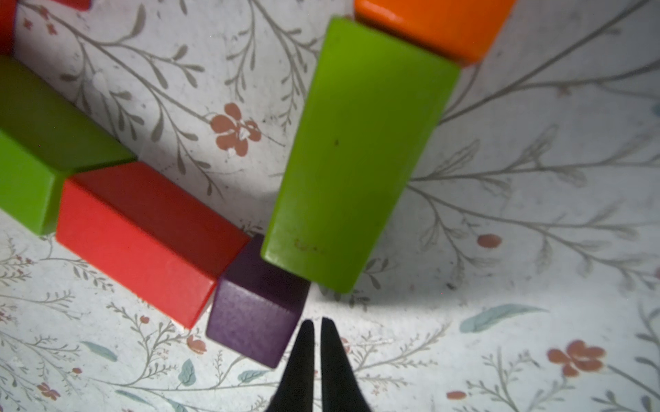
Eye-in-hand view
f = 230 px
The purple cube near (250, 320) and the spot at (506, 336): which is further from the camera?

The spot at (506, 336).

Range to the spot at (551, 187)? Answer in centimeters.

About 7.8 centimetres.

Based on this photo, what's the distance between the purple cube near (250, 320) and the spot at (147, 216)? Answer in centimeters.

About 5.0 centimetres.

Distance of the spot at (247, 204) from the lens? Answer in centimeters.

About 9.8 centimetres.

